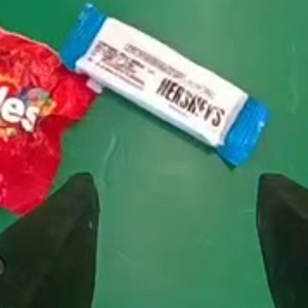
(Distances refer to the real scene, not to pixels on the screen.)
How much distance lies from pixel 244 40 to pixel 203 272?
0.11 metres

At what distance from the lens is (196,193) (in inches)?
9.48

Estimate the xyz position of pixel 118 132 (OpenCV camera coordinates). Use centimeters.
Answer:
(-1.6, -1.0, 24.2)

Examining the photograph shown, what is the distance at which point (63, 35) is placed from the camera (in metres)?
0.25

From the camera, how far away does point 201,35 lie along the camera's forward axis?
263 mm

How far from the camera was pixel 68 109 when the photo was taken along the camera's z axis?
236 mm

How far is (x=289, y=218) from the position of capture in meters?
0.09

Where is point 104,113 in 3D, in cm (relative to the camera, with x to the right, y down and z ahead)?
(-2.2, -1.8, 24.3)

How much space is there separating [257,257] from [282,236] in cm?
14.8

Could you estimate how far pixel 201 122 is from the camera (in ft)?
0.79

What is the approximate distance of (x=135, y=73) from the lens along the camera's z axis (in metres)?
0.24

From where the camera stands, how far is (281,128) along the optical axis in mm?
256

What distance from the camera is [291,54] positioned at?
0.27 meters

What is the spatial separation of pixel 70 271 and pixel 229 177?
6.77 inches

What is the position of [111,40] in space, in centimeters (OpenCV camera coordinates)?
(-1.9, -5.0, 24.5)

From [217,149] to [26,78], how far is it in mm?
87

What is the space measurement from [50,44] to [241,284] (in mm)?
132
